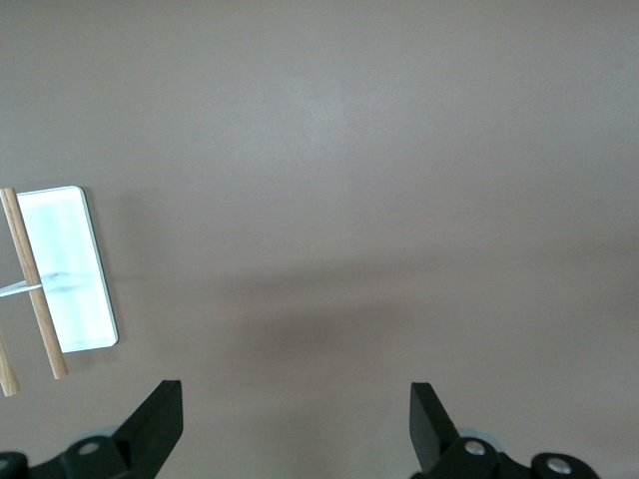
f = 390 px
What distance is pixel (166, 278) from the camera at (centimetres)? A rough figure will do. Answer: 57 cm
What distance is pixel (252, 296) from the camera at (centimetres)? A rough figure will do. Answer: 57 cm
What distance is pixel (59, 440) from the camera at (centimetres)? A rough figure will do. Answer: 61 cm
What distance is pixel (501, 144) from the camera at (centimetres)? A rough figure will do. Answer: 54 cm
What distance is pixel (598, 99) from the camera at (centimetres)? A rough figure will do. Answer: 53 cm
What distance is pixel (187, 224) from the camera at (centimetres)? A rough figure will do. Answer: 55 cm
